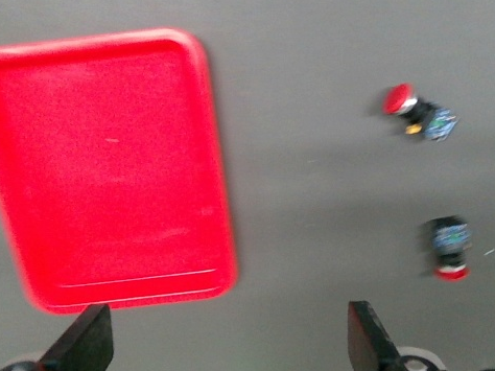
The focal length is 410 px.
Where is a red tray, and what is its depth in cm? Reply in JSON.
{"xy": [97, 165], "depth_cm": 49.3}
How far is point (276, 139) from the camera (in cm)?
49.3
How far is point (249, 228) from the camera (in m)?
0.527
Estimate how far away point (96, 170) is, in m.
0.495
